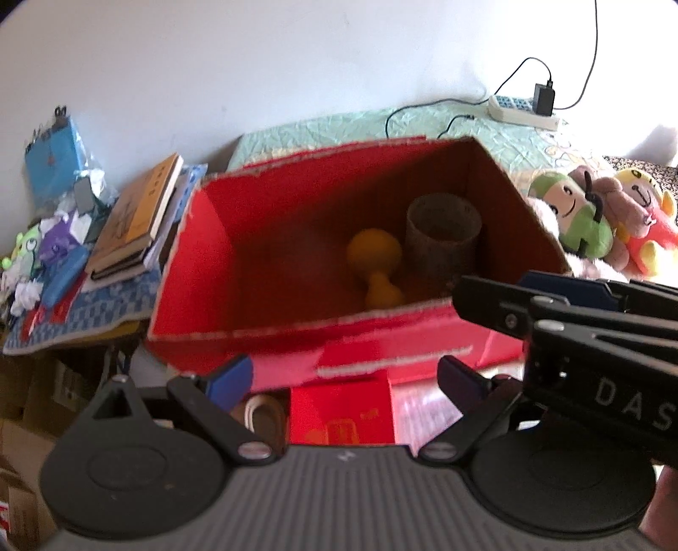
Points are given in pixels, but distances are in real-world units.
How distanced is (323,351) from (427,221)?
22.5cm

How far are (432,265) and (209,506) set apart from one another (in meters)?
0.299

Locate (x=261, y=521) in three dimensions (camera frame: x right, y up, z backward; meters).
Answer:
(-0.014, -0.039, -0.039)

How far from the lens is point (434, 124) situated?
0.564 metres

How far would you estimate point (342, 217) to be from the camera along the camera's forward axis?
0.354m

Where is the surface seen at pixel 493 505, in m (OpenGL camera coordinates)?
(0.026, -0.040, -0.041)

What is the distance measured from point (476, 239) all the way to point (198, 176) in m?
0.571

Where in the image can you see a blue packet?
(55,157)

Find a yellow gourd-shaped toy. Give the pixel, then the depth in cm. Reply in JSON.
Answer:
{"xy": [375, 263], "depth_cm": 30.8}

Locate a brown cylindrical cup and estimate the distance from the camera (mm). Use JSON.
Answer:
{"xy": [443, 231], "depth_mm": 363}

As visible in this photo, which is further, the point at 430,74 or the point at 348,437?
the point at 430,74

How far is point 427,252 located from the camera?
0.306 m

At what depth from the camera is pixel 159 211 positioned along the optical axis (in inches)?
17.79

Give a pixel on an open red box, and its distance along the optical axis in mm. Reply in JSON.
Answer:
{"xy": [204, 263], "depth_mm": 280}

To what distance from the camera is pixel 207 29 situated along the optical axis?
0.436 metres

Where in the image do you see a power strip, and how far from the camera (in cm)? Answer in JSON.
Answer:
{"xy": [521, 110], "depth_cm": 52.7}

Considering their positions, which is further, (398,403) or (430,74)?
(430,74)

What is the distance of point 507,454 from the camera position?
5.5 cm

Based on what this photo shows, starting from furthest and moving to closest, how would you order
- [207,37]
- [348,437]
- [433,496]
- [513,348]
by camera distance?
[207,37] → [513,348] → [348,437] → [433,496]

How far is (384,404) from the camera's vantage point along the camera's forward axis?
0.223m

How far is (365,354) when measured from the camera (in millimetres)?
205

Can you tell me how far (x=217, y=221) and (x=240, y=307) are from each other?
10.0cm
